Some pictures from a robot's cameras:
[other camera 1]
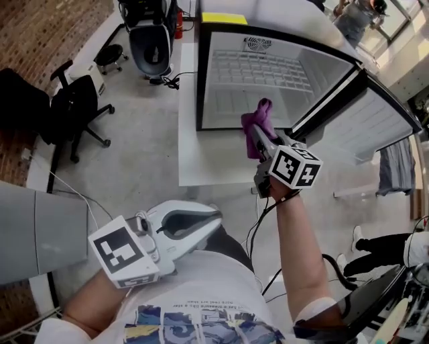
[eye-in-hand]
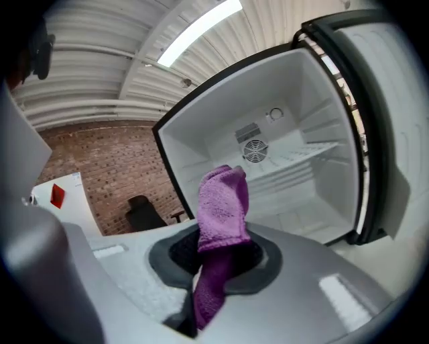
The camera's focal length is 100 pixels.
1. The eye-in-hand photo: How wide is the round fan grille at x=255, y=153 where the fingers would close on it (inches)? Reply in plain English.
The real-world width of the round fan grille at x=255, y=153 is close to 3.1 inches.
